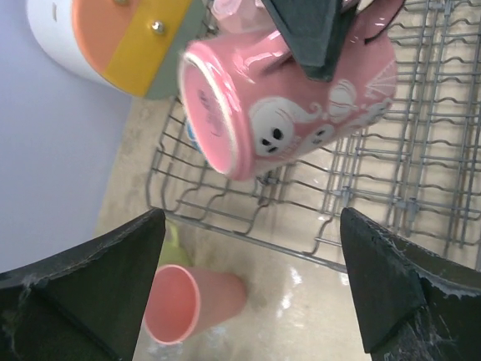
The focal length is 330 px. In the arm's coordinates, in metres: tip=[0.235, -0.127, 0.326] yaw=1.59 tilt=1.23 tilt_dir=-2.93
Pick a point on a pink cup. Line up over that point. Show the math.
Pink cup: pixel (175, 298)
Going straight down, the gripper lands at: (378, 258)
Gap right in the image: about -0.253 m
Gap up in the image: about -0.047 m
Image right, in the arm's axes = (cos(yaw), sin(yaw)) = (cos(1.59), sin(1.59)) = (-0.019, 1.000)
Image up, in the arm's axes = (-sin(yaw), cos(yaw)) = (-1.000, -0.019)
Move = gap right * image right + gap up * image up = -0.253 * (-0.019, 1.000) + (-0.047) * (-1.000, -0.019) = (0.052, -0.252) m
Target = tip + move = (0.235, -0.127) + (0.052, -0.252) = (0.287, -0.379) m
Distance to move = sqrt(0.052^2 + (-0.252)^2) = 0.257 m
Lined up to begin with (within 0.02 m)? 0.257 >= 0.02, so no
